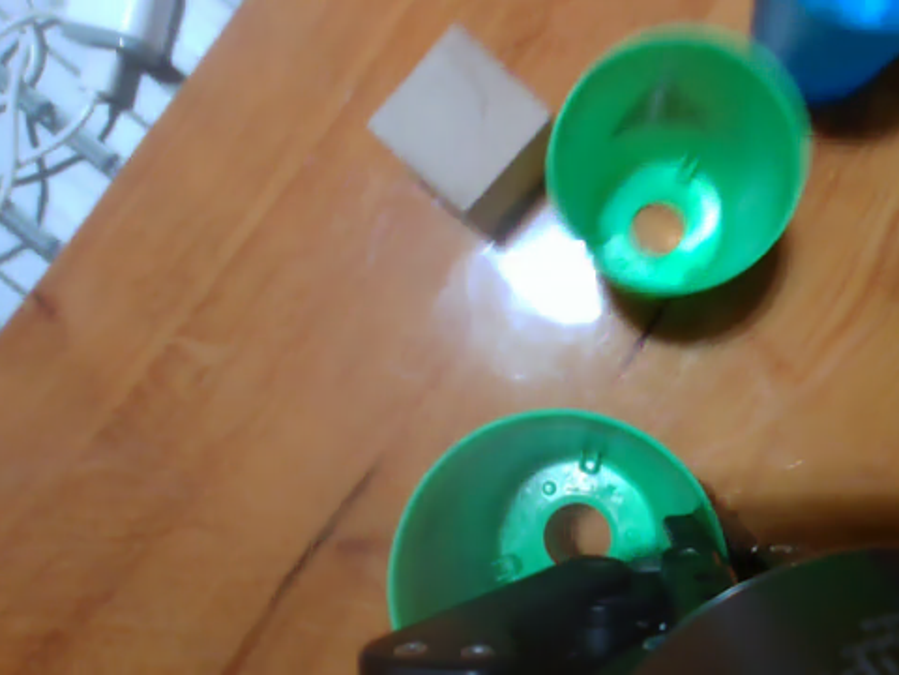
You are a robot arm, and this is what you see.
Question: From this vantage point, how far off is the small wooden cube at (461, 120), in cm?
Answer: 30.0 centimetres

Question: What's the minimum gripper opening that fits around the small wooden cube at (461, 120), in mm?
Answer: 65 millimetres

